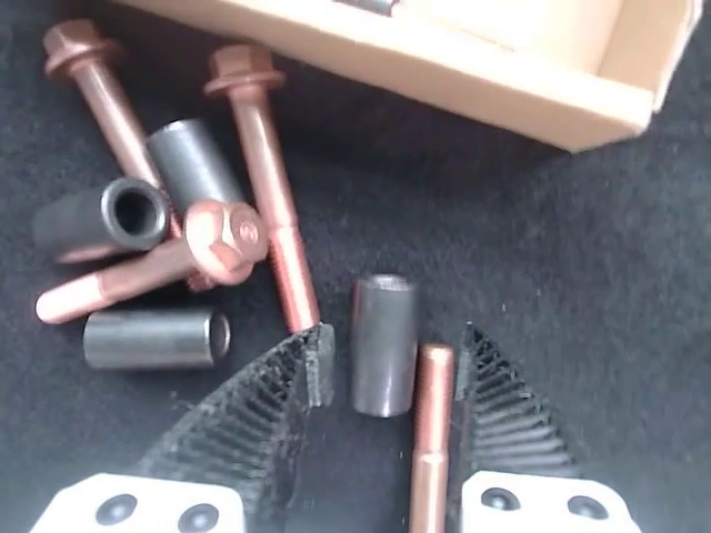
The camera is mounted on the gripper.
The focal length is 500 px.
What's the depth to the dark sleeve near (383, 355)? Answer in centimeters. Looks like 13.7 cm.
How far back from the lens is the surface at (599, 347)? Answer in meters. 0.143 m, roughly.
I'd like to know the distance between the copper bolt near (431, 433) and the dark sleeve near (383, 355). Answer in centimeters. About 2.8 cm apart.
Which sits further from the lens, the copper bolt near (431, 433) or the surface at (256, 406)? the copper bolt near (431, 433)
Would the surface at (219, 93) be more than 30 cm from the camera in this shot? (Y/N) N
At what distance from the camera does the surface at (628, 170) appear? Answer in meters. About 0.137 m from the camera.
